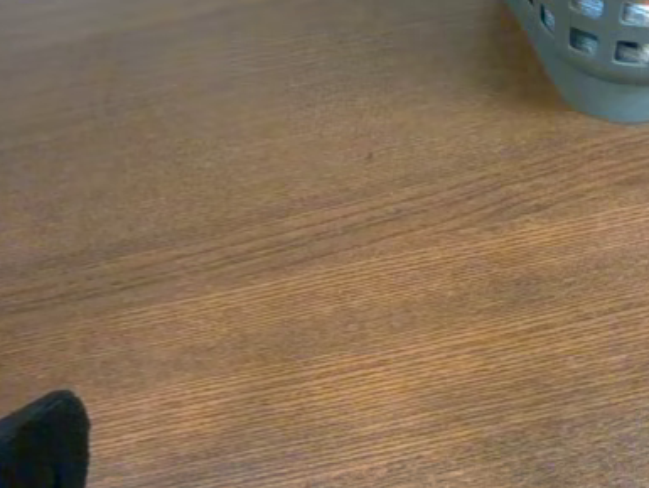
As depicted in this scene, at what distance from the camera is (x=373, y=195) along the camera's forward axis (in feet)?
0.948

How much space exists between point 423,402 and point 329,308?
6.2 centimetres

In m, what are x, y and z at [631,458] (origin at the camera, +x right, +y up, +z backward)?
(0.110, -0.077, -0.186)

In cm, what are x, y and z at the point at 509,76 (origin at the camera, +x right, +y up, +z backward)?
(11.5, 10.4, -32.6)

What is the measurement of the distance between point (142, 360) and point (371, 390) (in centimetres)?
10.5

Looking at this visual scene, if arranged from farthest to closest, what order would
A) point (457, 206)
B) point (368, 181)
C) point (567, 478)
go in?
point (368, 181) → point (457, 206) → point (567, 478)

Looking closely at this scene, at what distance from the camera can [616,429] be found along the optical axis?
0.193 meters

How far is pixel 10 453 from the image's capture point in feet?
0.248

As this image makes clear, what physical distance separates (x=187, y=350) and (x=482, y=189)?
16.2cm

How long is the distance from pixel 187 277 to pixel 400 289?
0.347ft

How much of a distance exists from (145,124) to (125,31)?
0.130 m

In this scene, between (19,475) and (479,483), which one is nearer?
(19,475)

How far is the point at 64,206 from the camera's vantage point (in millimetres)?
332

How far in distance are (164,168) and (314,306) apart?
0.141 m

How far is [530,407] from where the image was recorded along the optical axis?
0.205 m

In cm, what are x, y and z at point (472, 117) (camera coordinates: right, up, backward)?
(8.7, 7.4, -31.0)

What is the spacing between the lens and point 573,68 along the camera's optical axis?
28.1cm

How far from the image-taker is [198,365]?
24.9 centimetres

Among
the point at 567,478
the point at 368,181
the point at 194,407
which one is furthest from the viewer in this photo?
the point at 368,181

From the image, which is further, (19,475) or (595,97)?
(595,97)

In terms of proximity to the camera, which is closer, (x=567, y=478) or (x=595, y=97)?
(x=567, y=478)

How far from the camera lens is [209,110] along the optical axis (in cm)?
36.2

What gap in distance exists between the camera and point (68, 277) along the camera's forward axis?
297 millimetres
